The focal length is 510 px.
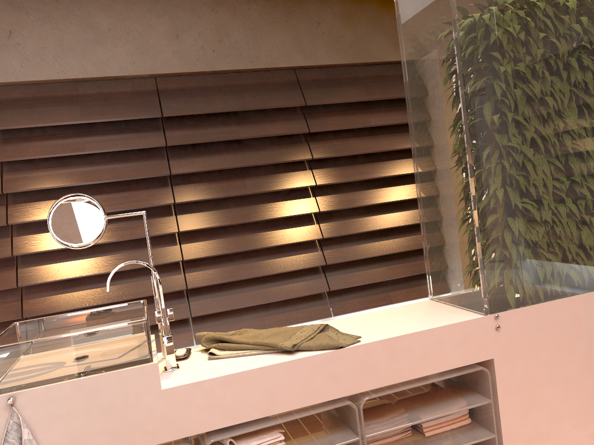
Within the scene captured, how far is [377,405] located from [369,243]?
6.72ft

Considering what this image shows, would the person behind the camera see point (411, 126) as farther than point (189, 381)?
Yes

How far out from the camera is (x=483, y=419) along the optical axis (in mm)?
1820

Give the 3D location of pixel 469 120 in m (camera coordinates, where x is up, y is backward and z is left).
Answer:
(0.34, -1.71, -0.57)

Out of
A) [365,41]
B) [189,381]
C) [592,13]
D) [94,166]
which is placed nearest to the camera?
[189,381]

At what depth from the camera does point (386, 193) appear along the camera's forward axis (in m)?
3.82

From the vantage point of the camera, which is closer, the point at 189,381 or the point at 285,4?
the point at 189,381

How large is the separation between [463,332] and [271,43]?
8.48 ft

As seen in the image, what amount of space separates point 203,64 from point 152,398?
257 centimetres

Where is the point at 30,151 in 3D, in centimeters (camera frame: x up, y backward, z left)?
(43, -311, 161)

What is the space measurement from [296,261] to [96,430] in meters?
2.31

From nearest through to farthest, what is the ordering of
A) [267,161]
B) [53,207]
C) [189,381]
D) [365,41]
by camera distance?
[189,381] < [53,207] < [267,161] < [365,41]

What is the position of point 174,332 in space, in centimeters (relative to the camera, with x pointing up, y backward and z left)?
(-73, -341, 81)

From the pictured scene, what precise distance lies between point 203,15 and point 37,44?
3.44ft

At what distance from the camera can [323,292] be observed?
3.66 meters

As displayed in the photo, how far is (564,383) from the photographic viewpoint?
6.06 ft

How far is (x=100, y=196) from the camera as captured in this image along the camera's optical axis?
326 cm

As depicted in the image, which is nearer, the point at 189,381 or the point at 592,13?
the point at 189,381

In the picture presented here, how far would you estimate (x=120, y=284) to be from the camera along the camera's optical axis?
10.8 feet

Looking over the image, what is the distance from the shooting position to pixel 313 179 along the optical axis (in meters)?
3.64

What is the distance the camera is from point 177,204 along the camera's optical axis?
3444 mm

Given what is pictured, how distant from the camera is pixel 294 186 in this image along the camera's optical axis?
3581 millimetres

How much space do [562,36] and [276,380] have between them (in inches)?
60.5
